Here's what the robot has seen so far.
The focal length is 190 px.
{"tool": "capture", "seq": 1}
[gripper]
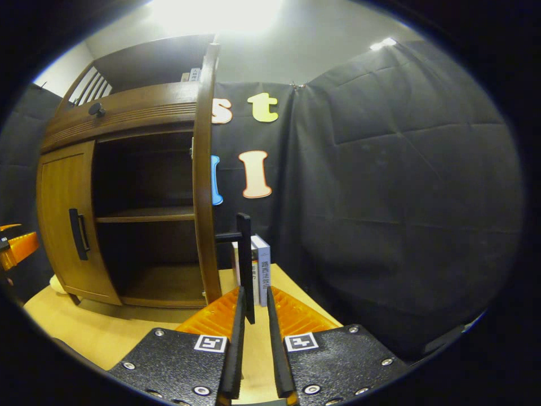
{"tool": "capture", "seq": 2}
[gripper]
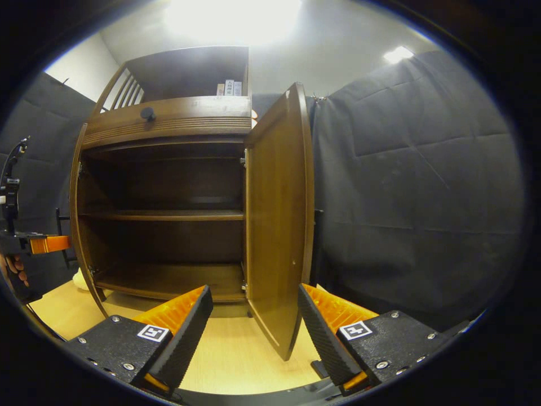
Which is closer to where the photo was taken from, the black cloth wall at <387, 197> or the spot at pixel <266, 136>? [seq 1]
the black cloth wall at <387, 197>
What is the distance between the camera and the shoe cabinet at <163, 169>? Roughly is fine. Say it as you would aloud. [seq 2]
six hundred thirty-six millimetres
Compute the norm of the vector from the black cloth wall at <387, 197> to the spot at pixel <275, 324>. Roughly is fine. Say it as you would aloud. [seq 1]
six hundred sixty-one millimetres
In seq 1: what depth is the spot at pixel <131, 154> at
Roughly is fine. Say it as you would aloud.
four hundred eighty-five millimetres
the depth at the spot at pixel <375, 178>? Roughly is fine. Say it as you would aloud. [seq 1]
six hundred eighteen millimetres
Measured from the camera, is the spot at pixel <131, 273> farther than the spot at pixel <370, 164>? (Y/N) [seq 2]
N
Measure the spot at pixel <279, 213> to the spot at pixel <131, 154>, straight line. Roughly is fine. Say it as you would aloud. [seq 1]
nine hundred thirty-seven millimetres
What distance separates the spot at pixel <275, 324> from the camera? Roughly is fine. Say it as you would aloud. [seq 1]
eighty millimetres
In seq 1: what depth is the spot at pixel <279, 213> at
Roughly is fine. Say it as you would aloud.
one thousand one hundred ninety millimetres
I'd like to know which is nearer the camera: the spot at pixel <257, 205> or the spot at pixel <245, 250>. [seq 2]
the spot at pixel <257, 205>
